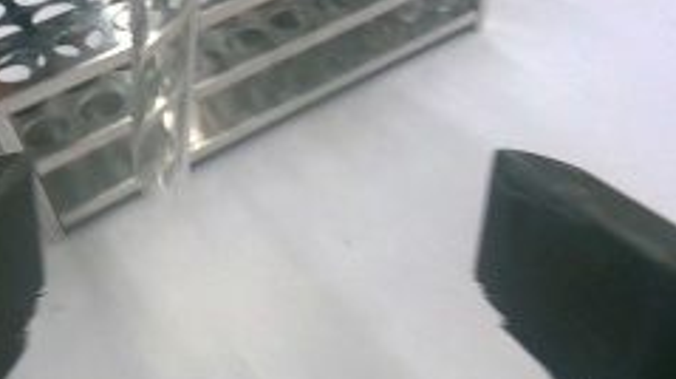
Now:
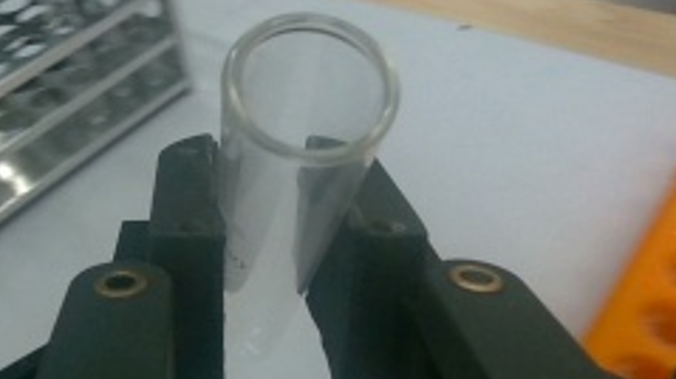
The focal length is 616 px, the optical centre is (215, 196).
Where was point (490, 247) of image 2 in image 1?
out of view
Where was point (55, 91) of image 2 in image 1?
out of view
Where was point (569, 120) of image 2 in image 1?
out of view
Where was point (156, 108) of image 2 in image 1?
[432, 41]
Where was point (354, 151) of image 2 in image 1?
moved
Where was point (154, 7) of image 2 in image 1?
out of view
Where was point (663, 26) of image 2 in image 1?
out of view
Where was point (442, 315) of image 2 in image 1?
on the gripper
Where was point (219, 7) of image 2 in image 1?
out of view
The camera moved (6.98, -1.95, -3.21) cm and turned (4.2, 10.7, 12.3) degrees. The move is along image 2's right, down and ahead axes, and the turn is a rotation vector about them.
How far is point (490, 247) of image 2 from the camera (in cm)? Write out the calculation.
In image 1: out of view, so can't triangulate
Depth: about 26.0 cm
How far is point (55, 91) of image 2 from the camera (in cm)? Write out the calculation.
In image 1: out of view, so can't triangulate
Depth: about 32.0 cm
